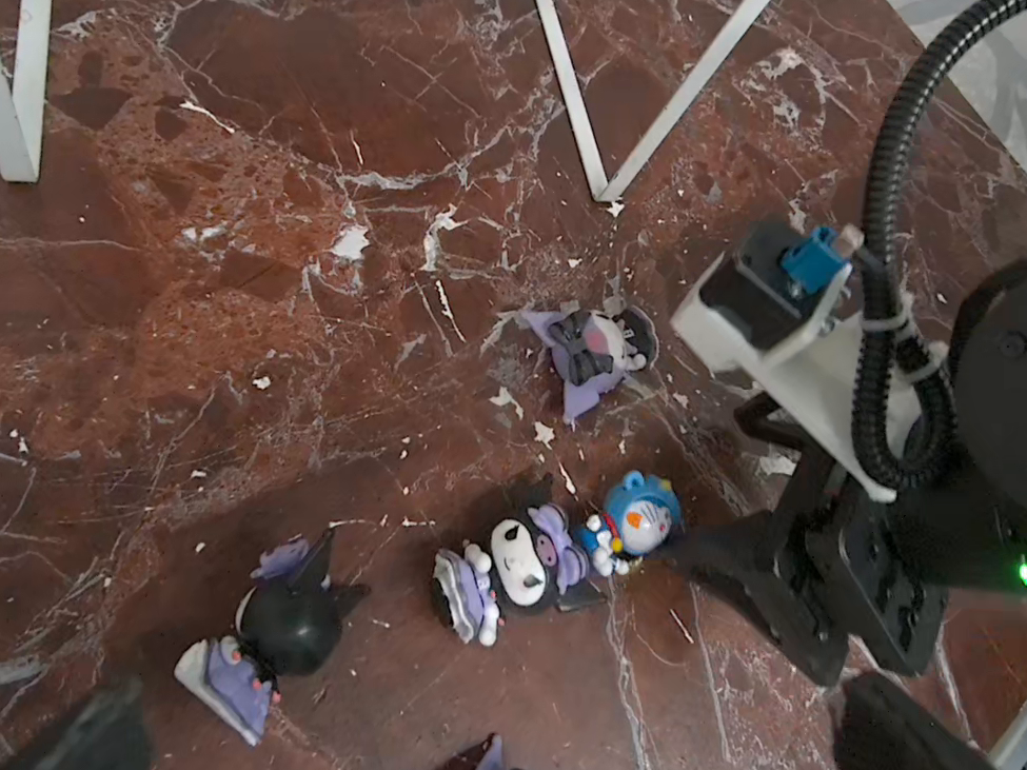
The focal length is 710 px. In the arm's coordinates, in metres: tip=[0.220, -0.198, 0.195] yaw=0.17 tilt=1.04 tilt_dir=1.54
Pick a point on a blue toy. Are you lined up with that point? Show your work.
Blue toy: pixel (640, 513)
Going straight down, the gripper lands at: (309, 749)
Offset right in the picture ≈ 0.130 m
Offset up in the picture ≈ 0.083 m
Picture right, in the arm's axes = (cos(yaw), sin(yaw)) = (cos(0.17), sin(0.17)) = (0.986, 0.169)
Picture up, in the arm's axes = (-sin(yaw), cos(yaw)) = (-0.169, 0.986)
Move = offset right · picture right + offset up · picture up = 0.130 · (0.986, 0.169) + 0.083 · (-0.169, 0.986) = (0.114, 0.104) m
Target = tip + move = (0.220, -0.198) + (0.114, 0.104) = (0.334, -0.094) m
Distance to move = √(0.114² + 0.104²) = 0.154 m
Lined up (within 0.02 m)? 0.154 ≥ 0.02, so no
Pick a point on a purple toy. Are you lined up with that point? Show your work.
Purple toy: pixel (598, 347)
Going straight down, the gripper lands at: (309, 749)
Offset right in the picture ≈ 0.107 m
Offset up in the picture ≈ 0.148 m
Picture right, in the arm's axes = (cos(yaw), sin(yaw)) = (cos(0.17), sin(0.17)) = (0.986, 0.169)
Picture up, in the arm's axes = (-sin(yaw), cos(yaw)) = (-0.169, 0.986)
Move = offset right · picture right + offset up · picture up = 0.107 · (0.986, 0.169) + 0.148 · (-0.169, 0.986) = (0.080, 0.164) m
Target = tip + move = (0.220, -0.198) + (0.080, 0.164) = (0.300, -0.034) m
Distance to move = √(0.080² + 0.164²) = 0.182 m
Lined up (within 0.02 m)? 0.182 ≥ 0.02, so no
